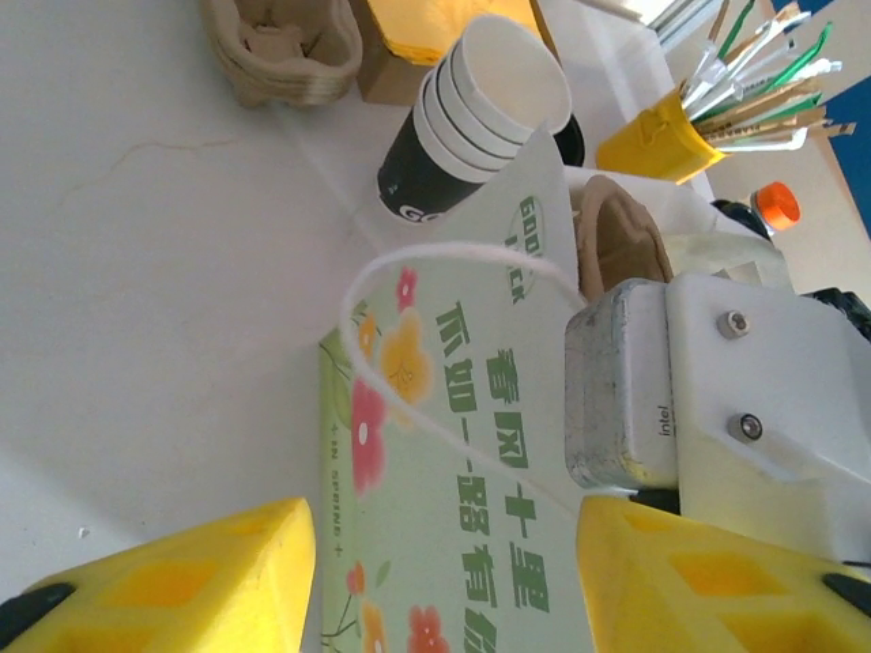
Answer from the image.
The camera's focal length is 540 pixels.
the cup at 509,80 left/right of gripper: right
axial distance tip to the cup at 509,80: 30 cm
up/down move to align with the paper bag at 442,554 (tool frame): down: 10 cm
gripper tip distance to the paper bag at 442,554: 13 cm
